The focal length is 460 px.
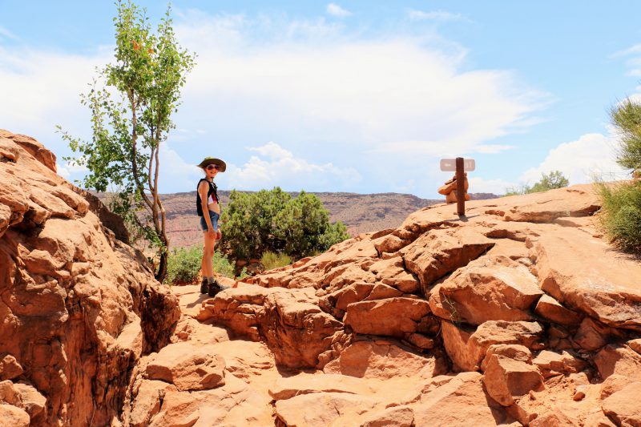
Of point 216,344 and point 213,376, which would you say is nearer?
point 213,376

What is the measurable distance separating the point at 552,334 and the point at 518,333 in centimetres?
41

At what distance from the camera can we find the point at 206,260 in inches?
338

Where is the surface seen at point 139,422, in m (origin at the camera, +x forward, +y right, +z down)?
(4.95, -1.95, 2.25)

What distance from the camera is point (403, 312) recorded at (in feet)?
22.1

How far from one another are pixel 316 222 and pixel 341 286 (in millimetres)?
9223

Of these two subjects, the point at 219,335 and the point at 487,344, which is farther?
the point at 219,335

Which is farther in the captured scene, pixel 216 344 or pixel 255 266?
pixel 255 266

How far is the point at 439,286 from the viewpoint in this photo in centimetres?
636

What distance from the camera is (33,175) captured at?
526cm

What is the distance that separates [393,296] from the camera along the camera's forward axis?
22.6 feet

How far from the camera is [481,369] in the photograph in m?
5.24

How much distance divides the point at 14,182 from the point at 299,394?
12.9 feet

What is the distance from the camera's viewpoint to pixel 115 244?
6.87 metres

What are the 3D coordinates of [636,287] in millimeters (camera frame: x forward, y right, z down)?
(4945, 3401, 793)

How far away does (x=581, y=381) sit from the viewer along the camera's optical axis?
4621 mm

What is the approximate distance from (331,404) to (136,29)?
7676mm

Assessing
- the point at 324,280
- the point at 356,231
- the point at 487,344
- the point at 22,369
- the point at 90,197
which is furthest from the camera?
the point at 356,231

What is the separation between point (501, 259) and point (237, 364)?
4063 mm

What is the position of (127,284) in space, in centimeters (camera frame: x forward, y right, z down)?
(602, -252, 93)

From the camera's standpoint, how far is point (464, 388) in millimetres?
4973

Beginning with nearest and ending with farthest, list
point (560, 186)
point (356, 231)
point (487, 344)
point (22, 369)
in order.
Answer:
point (22, 369), point (487, 344), point (560, 186), point (356, 231)

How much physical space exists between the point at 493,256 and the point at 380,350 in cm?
208
